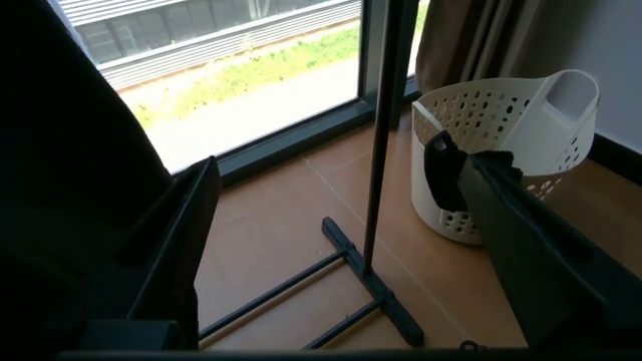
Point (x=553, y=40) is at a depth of 47.0 inches.
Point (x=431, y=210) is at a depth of 39.1 inches.
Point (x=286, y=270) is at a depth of 39.0 inches.
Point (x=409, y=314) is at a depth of 33.0 inches.
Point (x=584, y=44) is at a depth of 44.1 inches.
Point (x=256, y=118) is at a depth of 49.7 inches.
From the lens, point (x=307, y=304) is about 35.7 inches away.
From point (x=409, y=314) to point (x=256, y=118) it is 34.0 inches.
